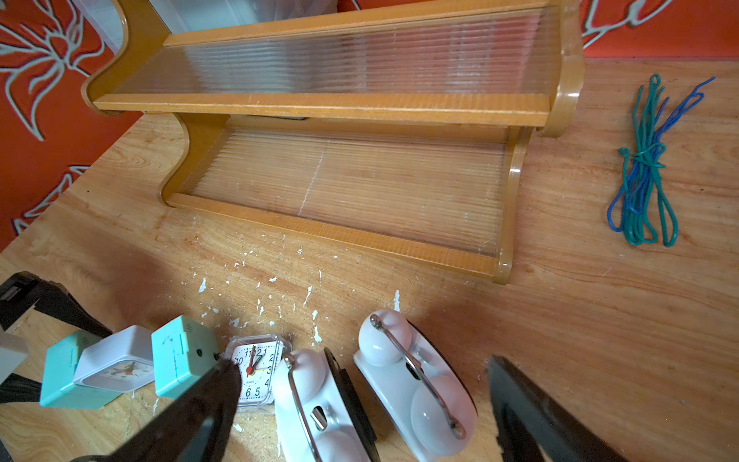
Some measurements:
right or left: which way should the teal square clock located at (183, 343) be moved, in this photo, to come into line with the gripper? right
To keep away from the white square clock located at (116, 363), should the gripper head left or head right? right
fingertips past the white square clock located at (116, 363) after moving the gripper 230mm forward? yes
